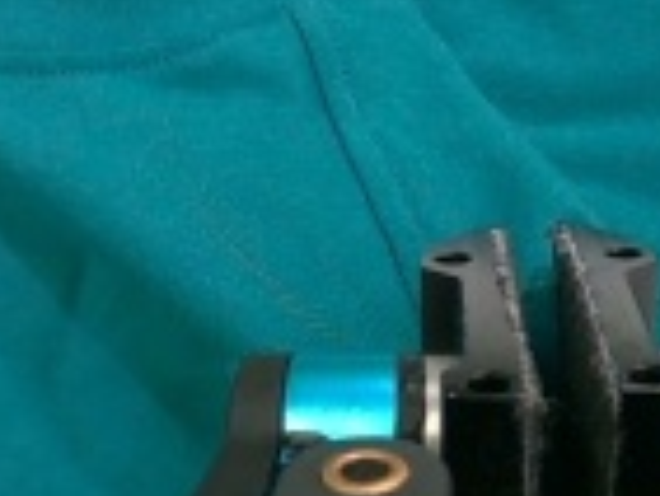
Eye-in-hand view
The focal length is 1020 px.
please estimate depth for the spot at <489, 67> 0.176 m
How far is the spot at <573, 119> from where the picture was taken? 0.165 m
Which is nearer to the camera, would you say: the spot at <353, 418> or the spot at <39, 339>? The spot at <353, 418>
Tell me the distance from the viewpoint to the spot at <86, 109>. 0.183 m
What's the depth to the spot at <301, 147>? 0.167 m
